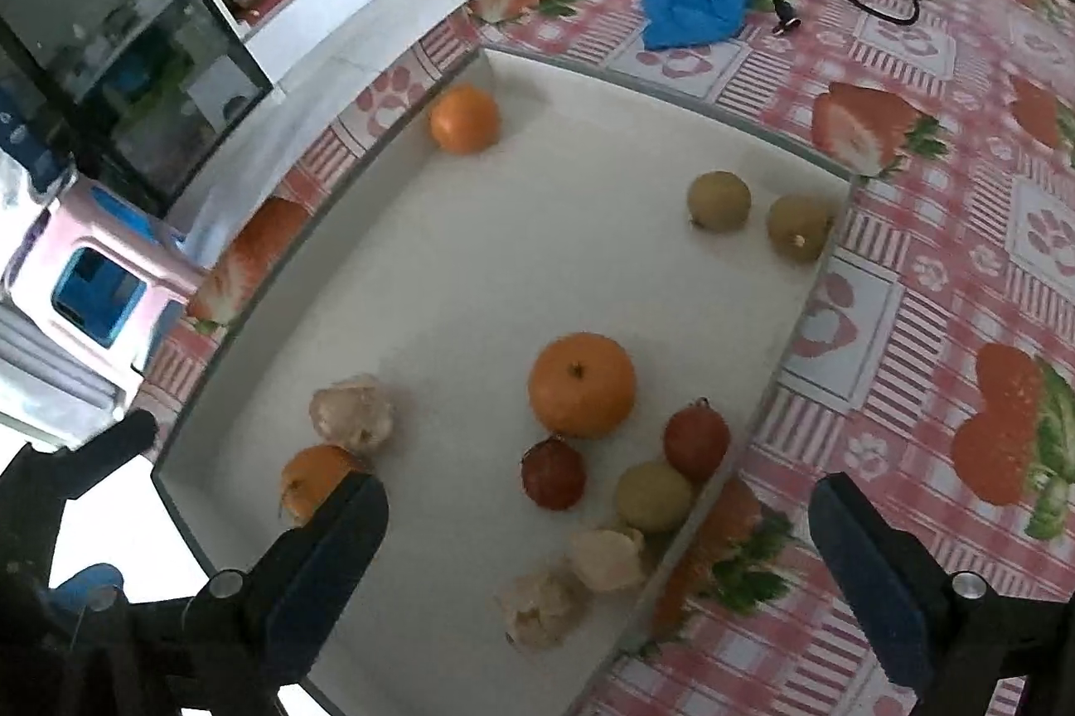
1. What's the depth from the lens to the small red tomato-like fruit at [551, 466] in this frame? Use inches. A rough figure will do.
about 7 in
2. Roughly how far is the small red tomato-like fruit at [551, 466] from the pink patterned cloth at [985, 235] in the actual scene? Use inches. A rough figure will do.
about 9 in
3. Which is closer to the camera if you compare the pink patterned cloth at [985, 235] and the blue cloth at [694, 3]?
the pink patterned cloth
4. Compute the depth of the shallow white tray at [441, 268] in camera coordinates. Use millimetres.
about 229 mm
